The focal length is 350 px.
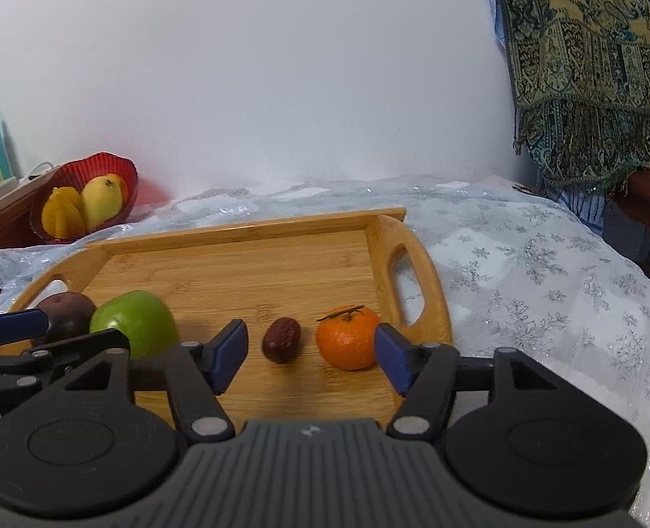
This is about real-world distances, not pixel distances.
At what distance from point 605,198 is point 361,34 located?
0.52 m

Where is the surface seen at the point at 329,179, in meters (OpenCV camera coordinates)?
(0.009, -0.160, 0.643)

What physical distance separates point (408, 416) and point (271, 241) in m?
0.30

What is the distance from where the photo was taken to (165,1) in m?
0.45

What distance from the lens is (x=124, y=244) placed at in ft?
1.19

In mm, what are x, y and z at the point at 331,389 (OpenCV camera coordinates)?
(4, 72, 188)

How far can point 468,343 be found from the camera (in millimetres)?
210

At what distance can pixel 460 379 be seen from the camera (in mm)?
87

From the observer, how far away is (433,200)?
17.41 inches

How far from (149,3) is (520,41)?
69.0 centimetres

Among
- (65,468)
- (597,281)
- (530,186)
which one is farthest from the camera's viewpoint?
(530,186)

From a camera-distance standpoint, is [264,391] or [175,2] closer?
[264,391]

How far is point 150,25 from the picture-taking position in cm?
47.1

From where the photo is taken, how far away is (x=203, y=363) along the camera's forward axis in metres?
0.09

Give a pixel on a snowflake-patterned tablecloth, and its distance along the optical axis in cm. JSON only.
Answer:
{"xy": [548, 282], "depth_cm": 25.6}

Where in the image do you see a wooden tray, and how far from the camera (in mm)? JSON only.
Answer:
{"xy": [414, 245], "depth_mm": 247}

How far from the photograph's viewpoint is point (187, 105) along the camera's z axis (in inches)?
22.11

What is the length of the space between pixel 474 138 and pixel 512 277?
0.43 meters

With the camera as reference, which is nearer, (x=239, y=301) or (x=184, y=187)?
(x=239, y=301)
